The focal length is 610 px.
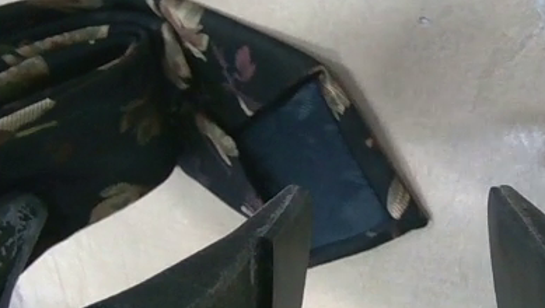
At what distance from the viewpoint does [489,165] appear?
0.161 metres

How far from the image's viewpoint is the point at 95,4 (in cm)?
23.4

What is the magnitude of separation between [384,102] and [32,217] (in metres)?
0.117

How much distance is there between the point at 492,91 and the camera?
151 mm

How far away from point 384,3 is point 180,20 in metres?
0.083

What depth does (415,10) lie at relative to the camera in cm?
15.9

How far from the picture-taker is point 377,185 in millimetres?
184

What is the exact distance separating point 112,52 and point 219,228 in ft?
0.283

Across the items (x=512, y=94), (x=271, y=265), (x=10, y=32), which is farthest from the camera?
(x=10, y=32)

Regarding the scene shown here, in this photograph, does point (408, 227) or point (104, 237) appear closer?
point (408, 227)

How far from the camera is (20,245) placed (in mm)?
209

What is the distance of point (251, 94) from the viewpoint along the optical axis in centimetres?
20.7

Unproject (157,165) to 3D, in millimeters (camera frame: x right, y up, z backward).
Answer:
(-41, -4, -243)

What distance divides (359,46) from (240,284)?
10.4 centimetres

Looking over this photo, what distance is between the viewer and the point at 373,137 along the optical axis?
0.605 feet

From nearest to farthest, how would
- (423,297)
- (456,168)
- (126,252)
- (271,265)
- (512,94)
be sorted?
(271,265) → (512,94) → (456,168) → (423,297) → (126,252)

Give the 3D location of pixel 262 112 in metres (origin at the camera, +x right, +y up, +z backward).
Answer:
(-0.002, 0.014, -0.207)

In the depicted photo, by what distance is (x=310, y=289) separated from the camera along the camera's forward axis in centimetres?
24.4

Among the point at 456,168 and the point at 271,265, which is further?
the point at 456,168

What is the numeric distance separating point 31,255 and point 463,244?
0.141 m

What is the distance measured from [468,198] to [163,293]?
110 mm

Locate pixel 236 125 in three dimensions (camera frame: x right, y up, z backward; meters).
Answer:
(-0.012, 0.010, -0.219)

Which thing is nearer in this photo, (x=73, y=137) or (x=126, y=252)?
(x=73, y=137)
